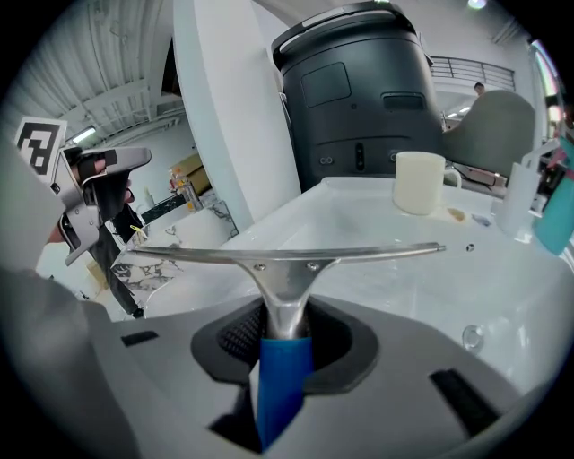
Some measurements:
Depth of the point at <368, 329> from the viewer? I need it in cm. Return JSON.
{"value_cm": 5.1}

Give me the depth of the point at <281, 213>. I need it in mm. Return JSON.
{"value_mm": 255}

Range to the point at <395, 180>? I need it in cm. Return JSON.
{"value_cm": 19.9}

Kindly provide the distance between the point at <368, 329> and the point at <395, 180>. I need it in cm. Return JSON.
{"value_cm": 25.6}

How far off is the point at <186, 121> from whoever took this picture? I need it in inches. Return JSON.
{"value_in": 98.9}

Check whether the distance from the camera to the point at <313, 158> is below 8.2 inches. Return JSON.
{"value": false}

